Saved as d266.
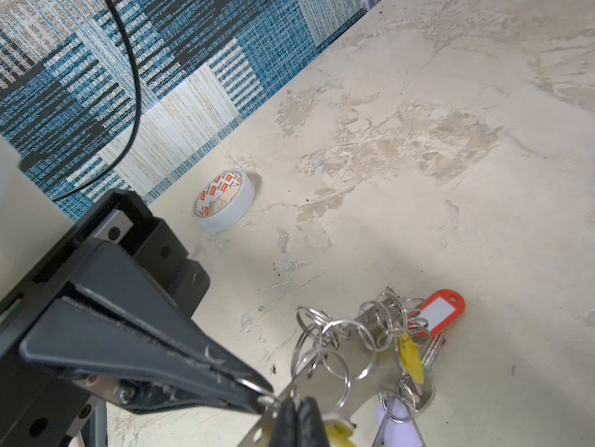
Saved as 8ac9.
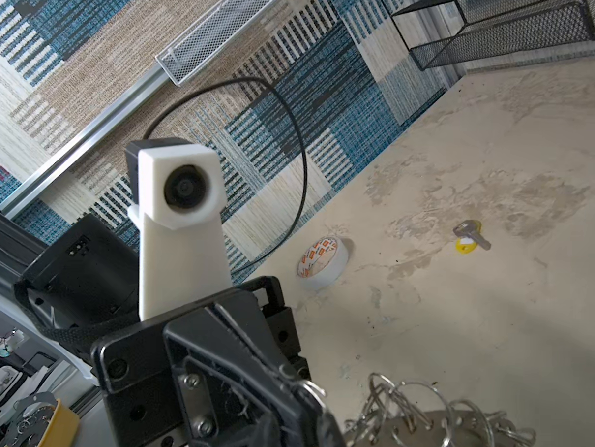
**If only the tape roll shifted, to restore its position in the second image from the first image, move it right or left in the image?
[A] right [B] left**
A

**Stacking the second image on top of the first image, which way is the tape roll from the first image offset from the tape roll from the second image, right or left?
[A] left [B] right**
A

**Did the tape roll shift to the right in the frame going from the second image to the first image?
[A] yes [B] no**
B

